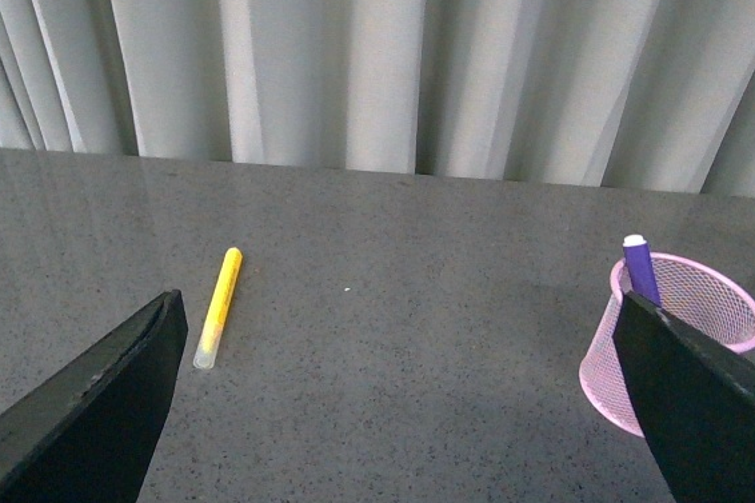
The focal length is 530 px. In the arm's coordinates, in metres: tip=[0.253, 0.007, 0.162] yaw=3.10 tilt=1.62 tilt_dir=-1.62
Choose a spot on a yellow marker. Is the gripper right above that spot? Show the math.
Yellow marker: at (206, 354)
Going straight down, the gripper lands: below the picture
Offset right in the picture ~ -0.107 m
Offset up in the picture ~ 0.225 m
Picture right, in the arm's axes = (cos(yaw), sin(yaw)) = (cos(3.10), sin(3.10)) = (-0.999, 0.042)
Picture up, in the arm's axes = (-sin(yaw), cos(yaw)) = (-0.042, -0.999)
Move = offset right * picture right + offset up * picture up = -0.107 * (-0.999, 0.042) + 0.225 * (-0.042, -0.999) = (0.097, -0.229) m
Target = tip + move = (0.253, 0.007) + (0.097, -0.229) = (0.350, -0.222) m
Distance to move = sqrt(0.097**2 + (-0.229)**2) = 0.249 m
Lined up (within 0.02 m)? 0.249 >= 0.02, so no
